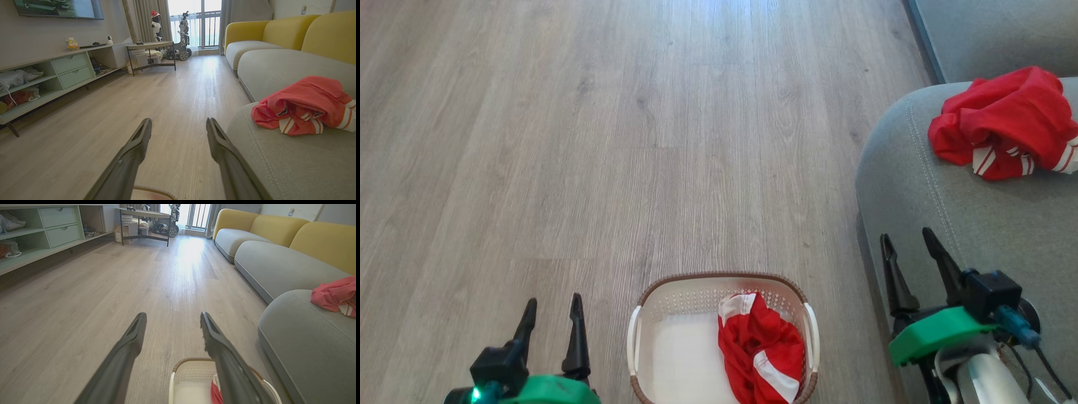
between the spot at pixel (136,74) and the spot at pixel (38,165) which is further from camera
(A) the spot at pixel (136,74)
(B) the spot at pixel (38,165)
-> A
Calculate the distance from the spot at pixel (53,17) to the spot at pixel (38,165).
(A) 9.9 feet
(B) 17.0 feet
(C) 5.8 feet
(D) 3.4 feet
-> C
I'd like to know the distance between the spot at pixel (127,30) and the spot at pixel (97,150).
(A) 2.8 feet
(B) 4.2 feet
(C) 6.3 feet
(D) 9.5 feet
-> D
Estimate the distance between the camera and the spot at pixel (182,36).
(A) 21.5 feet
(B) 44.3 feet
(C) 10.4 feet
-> C
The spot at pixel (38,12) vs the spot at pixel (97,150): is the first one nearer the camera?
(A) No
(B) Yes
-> A
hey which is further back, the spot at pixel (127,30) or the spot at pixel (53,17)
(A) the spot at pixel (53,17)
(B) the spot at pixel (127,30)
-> B
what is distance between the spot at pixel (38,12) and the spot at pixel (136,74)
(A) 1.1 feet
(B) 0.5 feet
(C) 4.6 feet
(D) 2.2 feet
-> C
